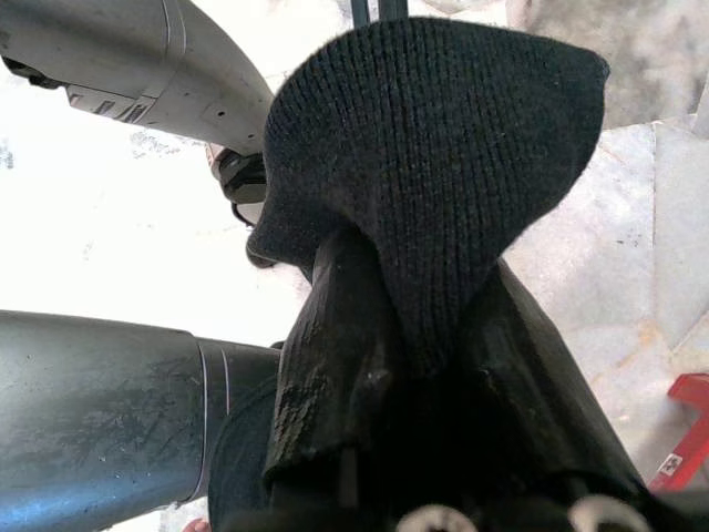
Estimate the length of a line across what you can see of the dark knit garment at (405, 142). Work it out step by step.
Actual span: about 4.0 cm
Edge pixels: (300, 66), (524, 228)
Apparent span = sqrt((524 - 300)^2 + (228 - 66)^2) = 276 px
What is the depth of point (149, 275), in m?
0.814
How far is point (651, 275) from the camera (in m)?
0.677
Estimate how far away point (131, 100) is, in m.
0.283
